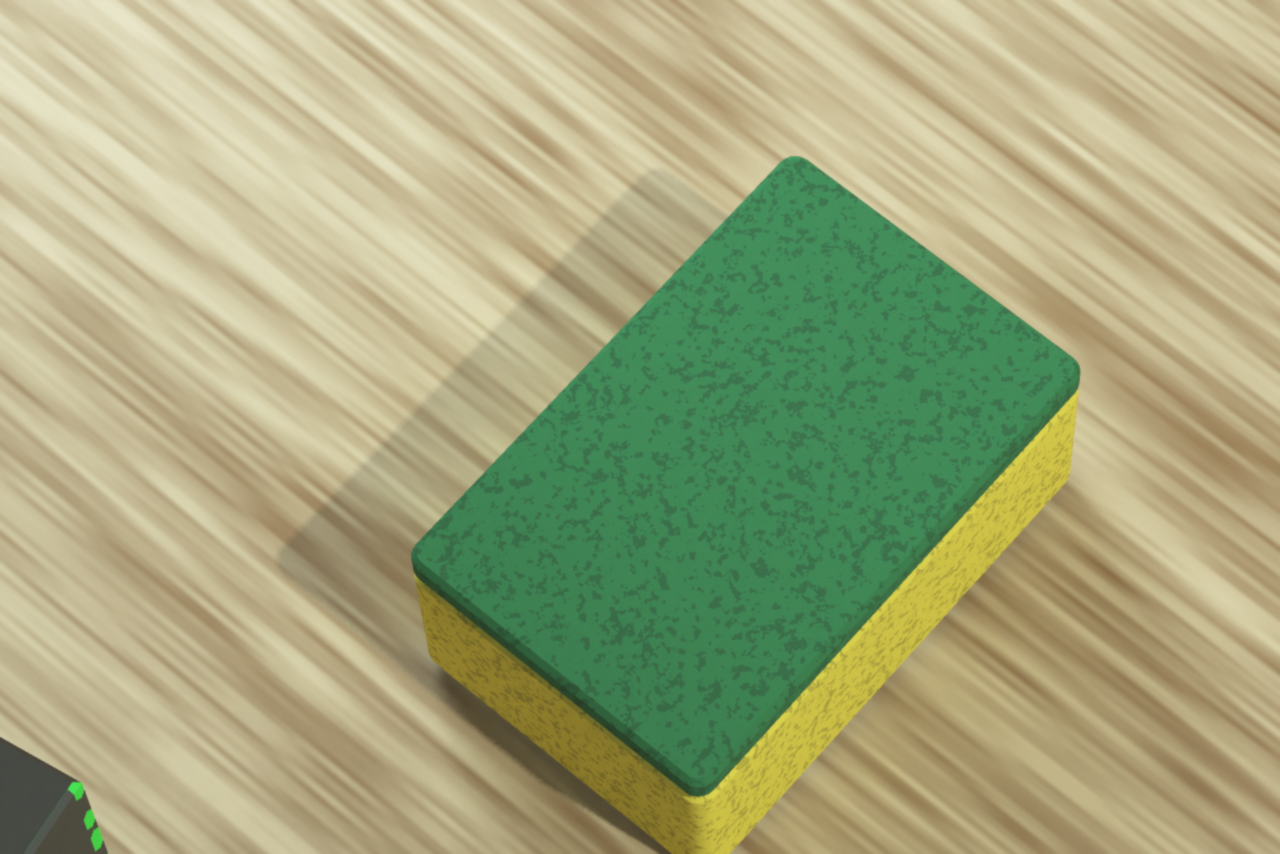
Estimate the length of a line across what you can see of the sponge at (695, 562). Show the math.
True size: about 9.9 cm
Edge pixels: (534, 741), (958, 272)
Apparent size = sqrt((958 - 534)^2 + (741 - 272)^2) = 632 px
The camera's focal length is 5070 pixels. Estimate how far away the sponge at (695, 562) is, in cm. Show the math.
Distance = focal length * true size / apparent size = 5070 * 9.9 / 632 = 79.4 cm
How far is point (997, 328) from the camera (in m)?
0.79
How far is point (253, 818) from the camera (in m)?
0.80
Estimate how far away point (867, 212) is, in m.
0.80
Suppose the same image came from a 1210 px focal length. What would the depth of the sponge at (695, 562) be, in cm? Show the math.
Distance = focal length * true size / apparent size = 1210 * 9.9 / 632 = 19.0 cm
